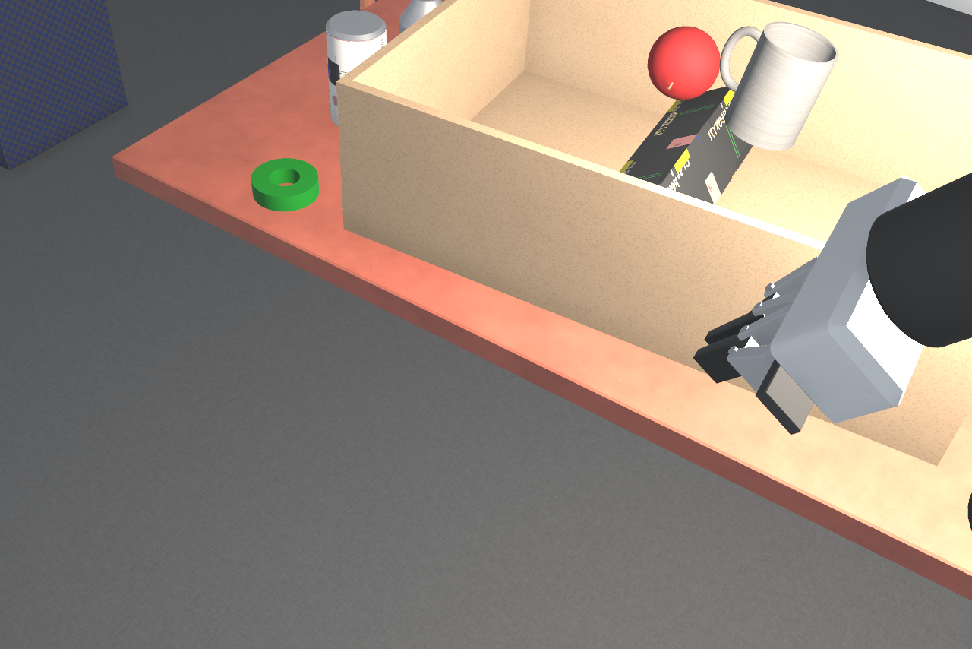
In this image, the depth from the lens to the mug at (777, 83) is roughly 998 mm.
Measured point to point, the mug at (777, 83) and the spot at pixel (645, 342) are 296 mm apart.
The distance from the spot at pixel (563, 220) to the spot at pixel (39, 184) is 1666 mm.
